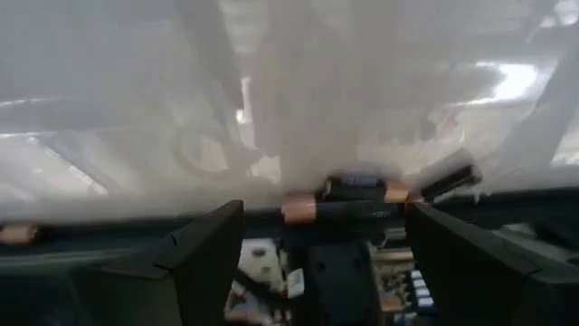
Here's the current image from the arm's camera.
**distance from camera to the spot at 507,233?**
approx. 6.9 inches

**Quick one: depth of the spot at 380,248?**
approx. 6.7 inches

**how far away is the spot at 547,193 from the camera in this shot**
approx. 7.4 inches

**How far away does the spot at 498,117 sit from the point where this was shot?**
approx. 4.6 inches

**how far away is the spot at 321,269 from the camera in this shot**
approx. 6.6 inches

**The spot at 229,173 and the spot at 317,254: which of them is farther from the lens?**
the spot at 317,254

